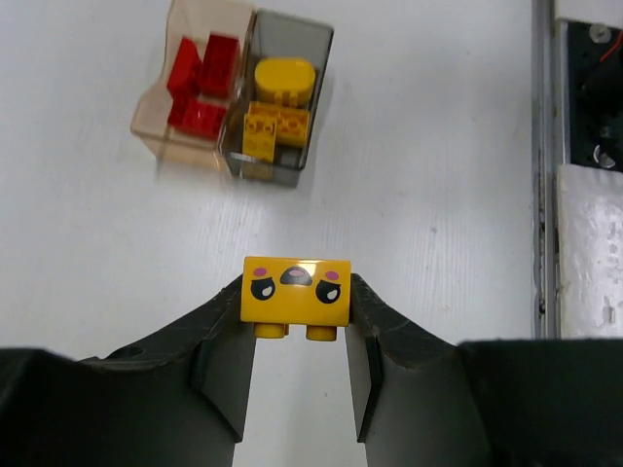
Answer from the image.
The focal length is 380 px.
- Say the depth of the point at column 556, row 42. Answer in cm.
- 49.0 centimetres from the camera.
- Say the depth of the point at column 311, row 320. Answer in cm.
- 11.0 centimetres from the camera.
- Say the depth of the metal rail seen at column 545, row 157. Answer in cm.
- 45.6 centimetres from the camera.
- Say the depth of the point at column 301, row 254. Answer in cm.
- 39.9 centimetres from the camera.
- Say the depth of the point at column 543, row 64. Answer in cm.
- 48.3 centimetres from the camera.
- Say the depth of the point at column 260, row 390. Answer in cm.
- 36.8 centimetres from the camera.
